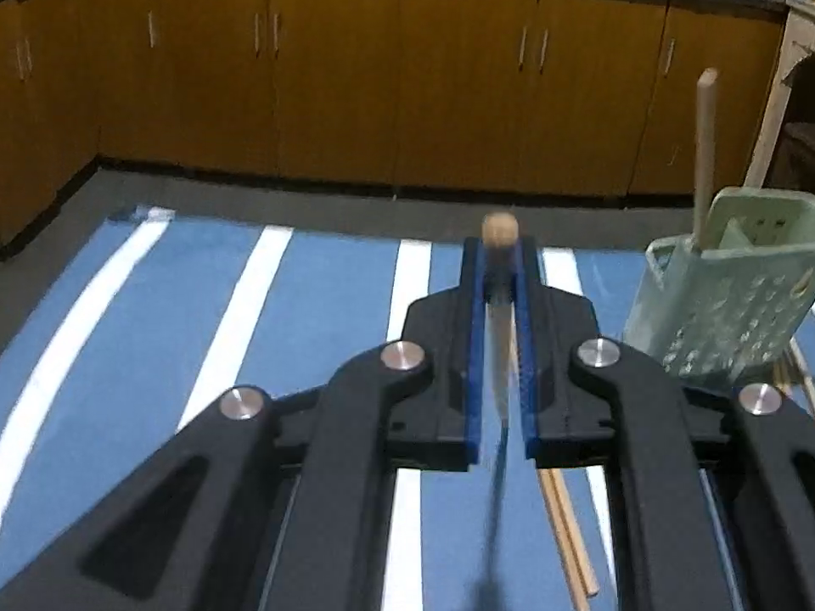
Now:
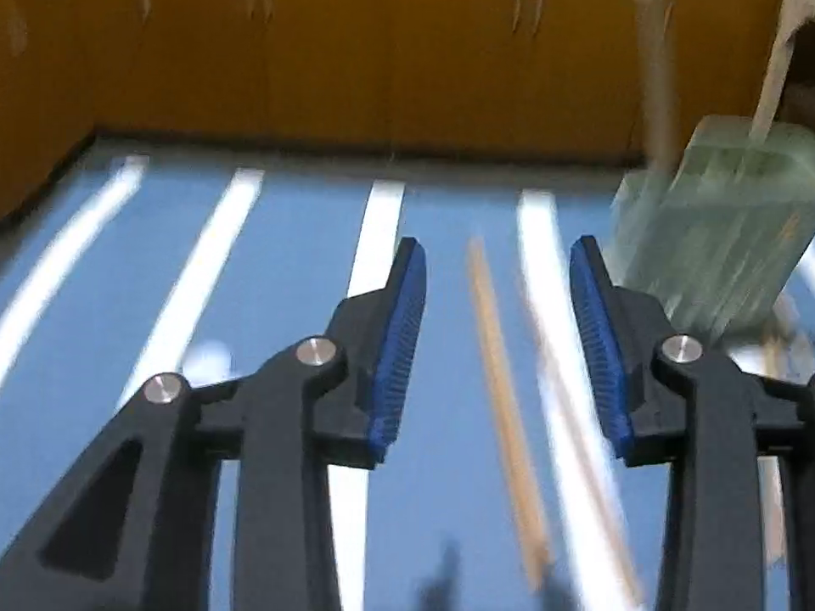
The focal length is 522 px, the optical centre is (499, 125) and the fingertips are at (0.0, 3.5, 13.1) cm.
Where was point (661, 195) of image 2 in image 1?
[692, 254]
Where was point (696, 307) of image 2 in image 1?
[716, 354]
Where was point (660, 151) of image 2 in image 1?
[697, 208]
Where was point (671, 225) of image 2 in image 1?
[700, 283]
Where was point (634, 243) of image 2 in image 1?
[665, 300]
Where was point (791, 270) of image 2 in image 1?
[803, 317]
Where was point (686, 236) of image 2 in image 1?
[712, 292]
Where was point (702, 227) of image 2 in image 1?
[727, 284]
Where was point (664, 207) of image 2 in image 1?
[694, 266]
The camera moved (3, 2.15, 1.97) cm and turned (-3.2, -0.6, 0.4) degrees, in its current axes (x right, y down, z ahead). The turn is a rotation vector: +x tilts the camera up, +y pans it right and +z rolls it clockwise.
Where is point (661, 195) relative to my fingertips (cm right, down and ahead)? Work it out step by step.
Match in image 1: (692, 254)
Lens distortion: too large to triangulate
Estimated depth ≈ 25.3 cm
Right of the camera ≈ 8.2 cm
Down from the camera ≈ 3.5 cm
Offset = (right, down, depth) - fingertips = (8.2, 3.5, 25.3) - (0.0, 3.5, 13.1) = (8.2, 0.0, 12.2) cm
If I closed now, would that point be between the fingertips? no
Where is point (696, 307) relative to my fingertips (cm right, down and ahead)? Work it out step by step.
Match in image 1: (716, 354)
Lens distortion: too large to triangulate
Estimated depth ≈ 30.6 cm
Right of the camera ≈ 12.7 cm
Down from the camera ≈ 11.8 cm
Offset = (right, down, depth) - fingertips = (12.7, 11.8, 30.6) - (0.0, 3.5, 13.1) = (12.7, 8.3, 17.5) cm
If I closed now, would that point be between the fingertips? no
